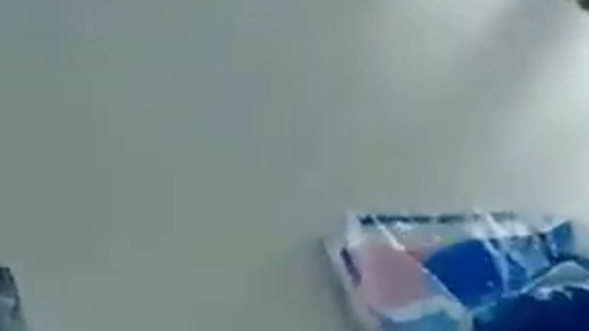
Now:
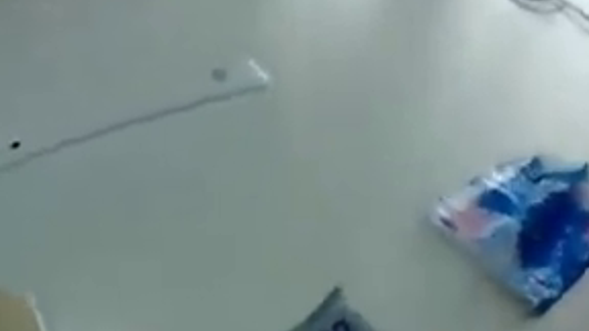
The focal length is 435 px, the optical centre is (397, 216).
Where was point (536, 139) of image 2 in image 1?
[582, 207]
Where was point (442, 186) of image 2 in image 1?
[394, 202]
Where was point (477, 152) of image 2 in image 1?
[483, 180]
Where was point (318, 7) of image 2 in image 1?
out of view
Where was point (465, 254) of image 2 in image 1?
out of view
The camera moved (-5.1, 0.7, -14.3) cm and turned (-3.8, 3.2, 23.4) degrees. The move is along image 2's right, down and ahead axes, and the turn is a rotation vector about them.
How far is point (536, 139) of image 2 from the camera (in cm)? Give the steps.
In image 1: (582, 207)
Lens distortion: too large to triangulate
Depth ≈ 42.0 cm
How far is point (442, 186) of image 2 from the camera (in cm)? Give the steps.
In image 1: (394, 202)
Lens distortion: small
With the camera's turn undone = (394, 202) rotated by (3.8, -3.2, -23.4) degrees = (359, 181)
Shift in x = 359 - 442 = -83 px
Pixels from centre = 359 - 397 = -38 px
Depth = (focal length × move right - pixels from centre × move ahead) / shift = (435 × (-5.1) - (-38) × (-14.3)) / (-83) = (-2218.5 - 543.4) / (-83) = -2761.9 / (-83) = 33.3 cm
